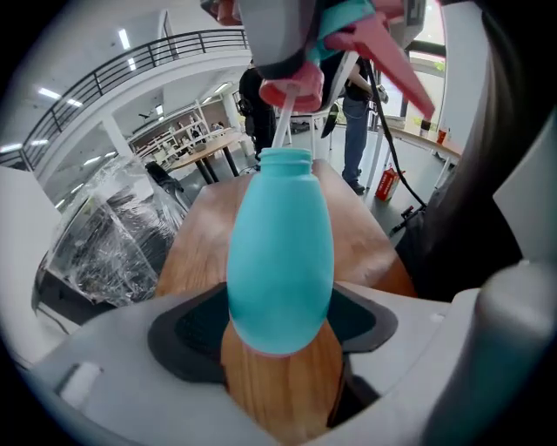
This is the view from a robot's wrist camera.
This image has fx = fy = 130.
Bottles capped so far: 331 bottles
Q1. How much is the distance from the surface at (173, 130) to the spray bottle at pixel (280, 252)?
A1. roughly 4.218 m

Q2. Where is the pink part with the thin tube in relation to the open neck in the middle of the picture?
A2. Above it

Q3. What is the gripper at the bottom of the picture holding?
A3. A turquoise bottle

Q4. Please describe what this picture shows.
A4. A gripper holds a turquoise bottle while a pink top with a thin tube is held above its open neck, in a large bright room with tables and people in the background.

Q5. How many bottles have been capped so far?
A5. 331 bottles

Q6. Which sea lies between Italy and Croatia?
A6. The Adriatic Sea lies between Italy and Croatia.

